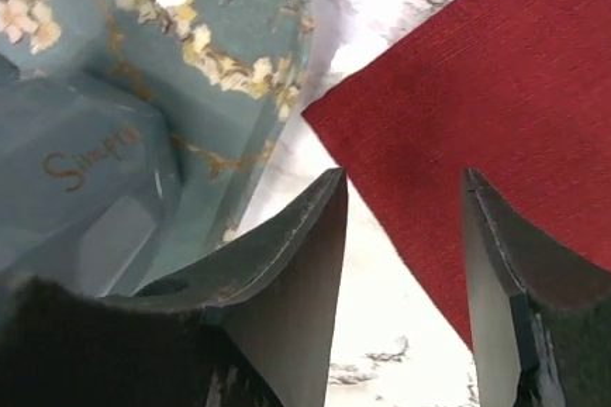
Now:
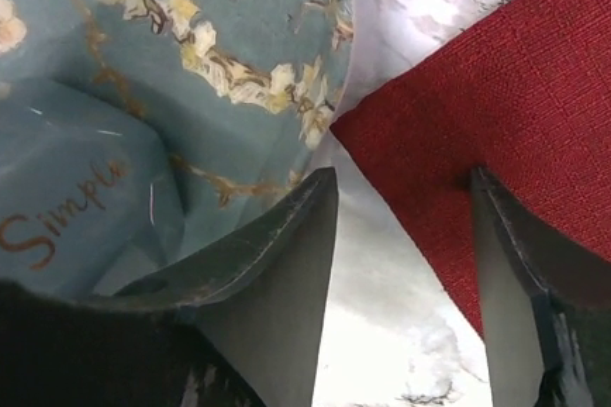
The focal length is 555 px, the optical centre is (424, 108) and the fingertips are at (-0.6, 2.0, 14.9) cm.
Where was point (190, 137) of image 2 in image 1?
[188, 118]
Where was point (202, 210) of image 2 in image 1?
[195, 182]
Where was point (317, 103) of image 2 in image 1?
[287, 84]
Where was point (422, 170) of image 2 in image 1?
[376, 151]
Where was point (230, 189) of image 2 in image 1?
[219, 163]
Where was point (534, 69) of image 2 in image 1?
[459, 64]
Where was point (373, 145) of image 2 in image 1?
[336, 129]
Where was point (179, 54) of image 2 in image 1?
[181, 50]
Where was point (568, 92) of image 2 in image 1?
[486, 82]
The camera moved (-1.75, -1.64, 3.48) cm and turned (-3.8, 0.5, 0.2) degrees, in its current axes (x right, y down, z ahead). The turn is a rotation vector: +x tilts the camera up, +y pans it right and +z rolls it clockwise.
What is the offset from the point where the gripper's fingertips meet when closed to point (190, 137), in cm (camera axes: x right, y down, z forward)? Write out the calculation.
Same point in image 1: (188, 118)
Lens distortion: small
Corrected for the turn = (188, 118) rotated by (3.8, -0.5, -0.2) degrees = (182, 82)
Parallax in y = 82 − 137 = -55 px
Pixels from centre = 82 − 108 = -26 px
Depth = (focal length × move down − pixels from centre × move ahead) / parallax = (555 × (-1.64) − (-26) × 3.48) / (-55) = (-910.2 − (-90.48)) / (-55) = -819.72 / (-55) = 14.9 cm
Right of the camera = (x − centre x) × depth / focal length = (190 − 424) × 14.9 / 555 = -6.3 cm
Down from the camera = (y − centre y) × depth / focal length = (137 − 108) × 14.9 / 555 = 0.8 cm
From the fingertips = (right, down, depth) − fingertips = (-6.3, 0.8, 14.9) − (-0.6, 2.0, 14.9) = (-5.7, -1.2, 0.0) cm
Is that point where the fingertips would close? no
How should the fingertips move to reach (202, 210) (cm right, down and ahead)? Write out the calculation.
Same point in image 1: (195, 182)
Lens distortion: small
Corrected for the turn = (195, 182) rotated by (3.8, -0.5, -0.2) degrees = (191, 146)
Parallax in y = 146 − 210 = -64 px
Pixels from centre = 146 − 108 = 38 px
Depth = (focal length × move down − pixels from centre × move ahead) / parallax = (555 × (-1.64) − 38 × 3.48) / (-64) = (-910.2 − 132.24) / (-64) = -1042.44 / (-64) = 16.3 cm
Right of the camera = (x − centre x) × depth / focal length = (202 − 424) × 16.3 / 555 = -6.5 cm
Down from the camera = (y − centre y) × depth / focal length = (210 − 108) × 16.3 / 555 = 3.0 cm
From the fingertips = (right, down, depth) − fingertips = (-6.5, 3.0, 16.3) − (-0.6, 2.0, 14.9) = (-5.9, 1.0, 1.4) cm
Is that point where the fingertips would close? no
